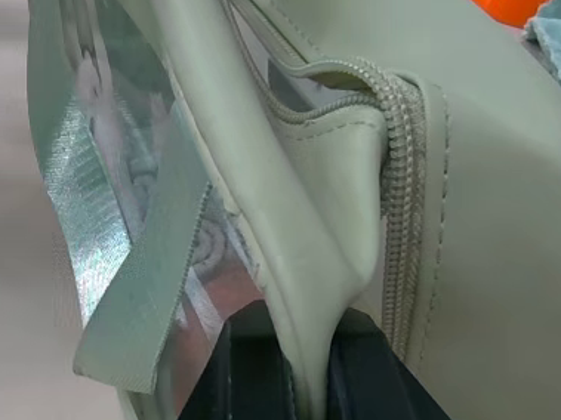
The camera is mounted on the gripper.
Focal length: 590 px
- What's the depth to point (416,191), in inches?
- 3.7 in
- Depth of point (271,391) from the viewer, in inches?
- 2.5 in
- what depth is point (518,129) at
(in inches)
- 3.8 in
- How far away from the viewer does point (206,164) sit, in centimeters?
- 8.7 cm
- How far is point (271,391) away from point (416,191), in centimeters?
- 4.3 cm
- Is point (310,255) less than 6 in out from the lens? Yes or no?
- yes
